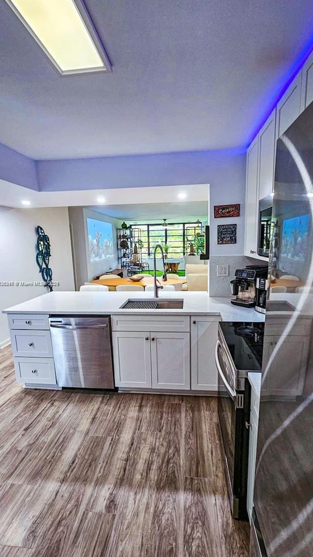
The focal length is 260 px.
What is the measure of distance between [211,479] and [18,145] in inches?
123

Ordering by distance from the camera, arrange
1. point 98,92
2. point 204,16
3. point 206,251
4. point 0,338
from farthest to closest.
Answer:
point 0,338 > point 206,251 > point 98,92 > point 204,16

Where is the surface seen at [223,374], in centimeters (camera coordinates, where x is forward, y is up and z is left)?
(162, -61, -43)

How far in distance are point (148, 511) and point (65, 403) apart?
1.38m

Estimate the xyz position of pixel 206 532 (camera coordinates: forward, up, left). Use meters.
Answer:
(1.37, -1.38, -0.27)

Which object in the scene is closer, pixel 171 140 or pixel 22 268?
pixel 171 140

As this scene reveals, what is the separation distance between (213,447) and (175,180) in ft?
8.14

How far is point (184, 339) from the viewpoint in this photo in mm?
2434

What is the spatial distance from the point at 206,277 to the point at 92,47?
11.8 feet

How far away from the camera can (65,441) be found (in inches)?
81.6

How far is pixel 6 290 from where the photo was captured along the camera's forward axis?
4.13m

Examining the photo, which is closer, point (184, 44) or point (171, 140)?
point (184, 44)

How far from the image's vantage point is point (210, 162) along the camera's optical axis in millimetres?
2710

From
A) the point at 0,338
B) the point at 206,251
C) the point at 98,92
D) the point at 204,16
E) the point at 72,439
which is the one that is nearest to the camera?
the point at 204,16

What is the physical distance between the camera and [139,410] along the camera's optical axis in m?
2.40

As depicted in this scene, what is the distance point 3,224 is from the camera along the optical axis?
4.04 meters

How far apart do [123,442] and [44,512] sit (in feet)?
2.17

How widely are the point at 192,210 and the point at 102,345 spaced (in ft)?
19.9

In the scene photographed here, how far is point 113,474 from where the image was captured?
5.75ft

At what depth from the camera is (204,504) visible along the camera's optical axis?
1.52m

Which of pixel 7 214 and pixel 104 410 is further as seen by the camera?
pixel 7 214

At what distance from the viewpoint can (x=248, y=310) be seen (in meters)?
2.35

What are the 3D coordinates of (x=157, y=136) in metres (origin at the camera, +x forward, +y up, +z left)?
(2.30, 1.23, -0.01)
